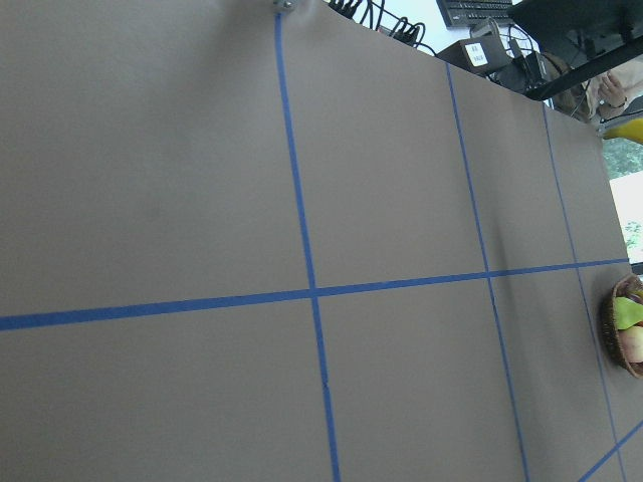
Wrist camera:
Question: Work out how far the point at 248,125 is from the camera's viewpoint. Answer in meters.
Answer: 0.524 m, roughly.

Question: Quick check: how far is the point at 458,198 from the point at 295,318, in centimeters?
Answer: It comes to 41.5 cm.

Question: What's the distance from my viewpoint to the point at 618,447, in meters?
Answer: About 1.003 m.

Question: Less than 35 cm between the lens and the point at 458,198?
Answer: No.

